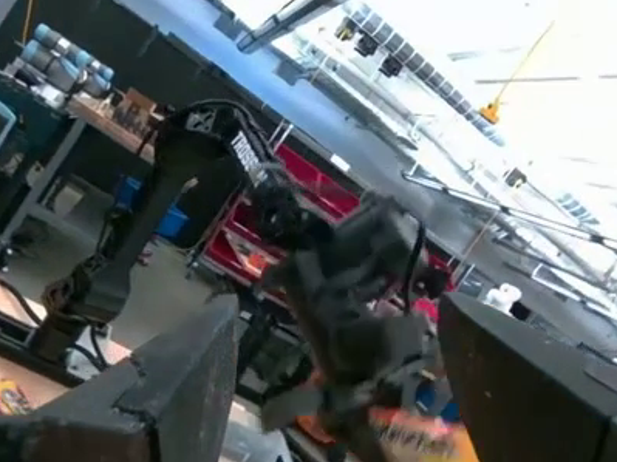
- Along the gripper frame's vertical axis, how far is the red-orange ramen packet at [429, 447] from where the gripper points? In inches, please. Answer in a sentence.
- For the arm to point straight at the red-orange ramen packet at [429, 447], its up/down shift in the gripper's frame is 8.9 inches down.
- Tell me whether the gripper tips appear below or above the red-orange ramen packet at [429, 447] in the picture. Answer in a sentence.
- The gripper tips appear above the red-orange ramen packet at [429, 447] in the picture.
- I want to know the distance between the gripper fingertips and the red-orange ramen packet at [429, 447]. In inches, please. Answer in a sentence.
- From the end effector fingertips to the red-orange ramen packet at [429, 447] it is 12.2 inches.
